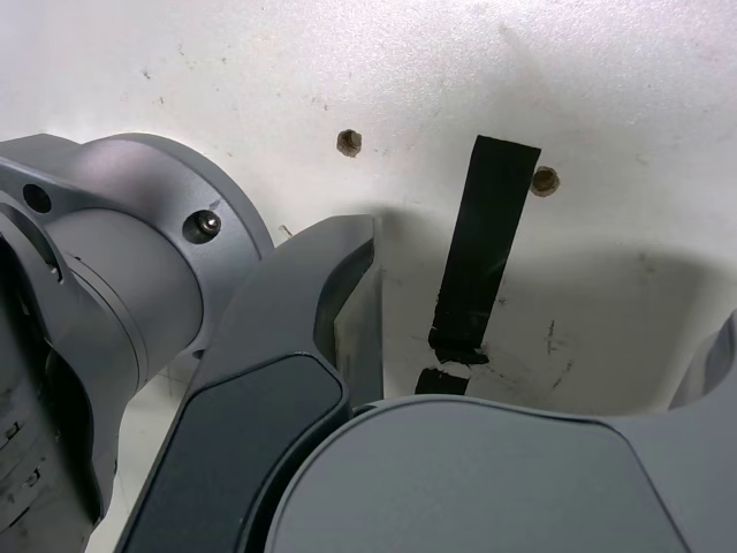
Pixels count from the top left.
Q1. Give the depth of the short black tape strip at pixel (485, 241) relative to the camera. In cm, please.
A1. 14.7

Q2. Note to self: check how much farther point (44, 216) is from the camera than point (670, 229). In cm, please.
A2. 2.9

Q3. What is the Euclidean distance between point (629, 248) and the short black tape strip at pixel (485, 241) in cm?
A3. 4.3

